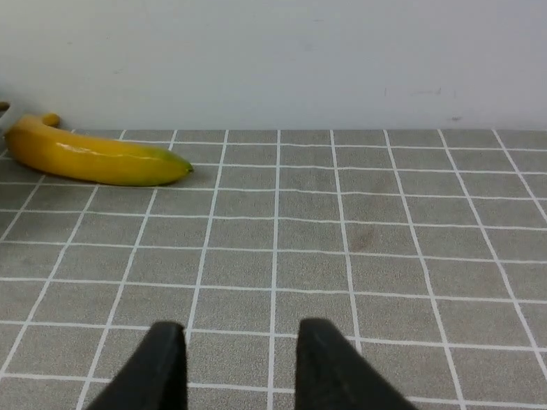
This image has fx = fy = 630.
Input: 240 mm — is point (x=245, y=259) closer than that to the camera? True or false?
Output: False
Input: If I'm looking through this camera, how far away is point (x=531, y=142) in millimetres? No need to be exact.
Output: 578
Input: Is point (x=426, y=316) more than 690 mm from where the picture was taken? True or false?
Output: False
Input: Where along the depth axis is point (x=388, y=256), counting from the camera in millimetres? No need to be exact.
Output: 428
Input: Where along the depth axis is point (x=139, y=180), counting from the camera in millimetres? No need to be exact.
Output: 495
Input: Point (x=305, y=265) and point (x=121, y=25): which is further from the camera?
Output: point (x=121, y=25)
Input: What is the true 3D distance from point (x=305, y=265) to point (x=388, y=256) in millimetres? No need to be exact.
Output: 56
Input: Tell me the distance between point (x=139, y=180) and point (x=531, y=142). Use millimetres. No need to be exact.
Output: 344
